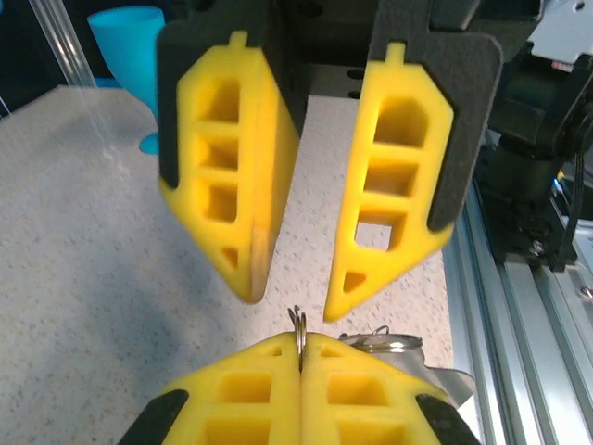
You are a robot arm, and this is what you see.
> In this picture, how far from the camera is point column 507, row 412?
Around 0.239 m.
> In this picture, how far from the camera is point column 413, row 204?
Around 0.078 m.
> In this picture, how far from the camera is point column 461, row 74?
Around 0.070 m.
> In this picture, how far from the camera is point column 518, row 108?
Around 0.309 m.
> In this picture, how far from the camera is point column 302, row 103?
Around 0.129 m.
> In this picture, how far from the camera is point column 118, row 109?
Around 0.623 m.
